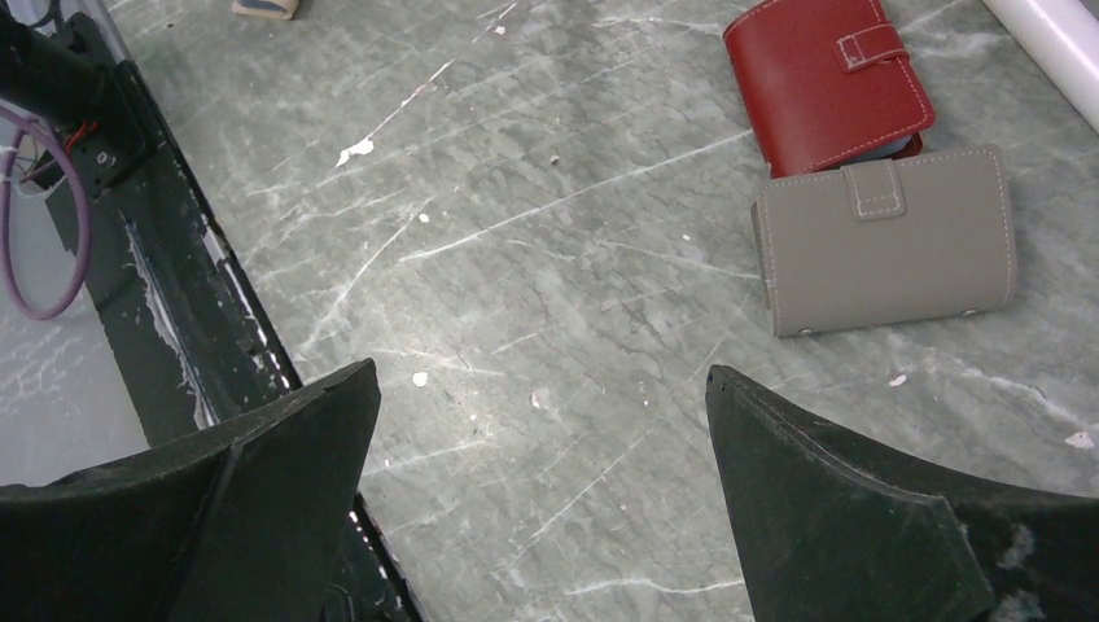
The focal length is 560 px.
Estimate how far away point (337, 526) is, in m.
0.124
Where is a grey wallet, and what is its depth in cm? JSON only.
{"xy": [883, 233], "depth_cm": 25.9}
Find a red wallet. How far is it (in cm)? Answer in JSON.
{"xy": [837, 104], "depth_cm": 28.1}
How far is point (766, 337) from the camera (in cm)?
29.7
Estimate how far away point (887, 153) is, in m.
0.280
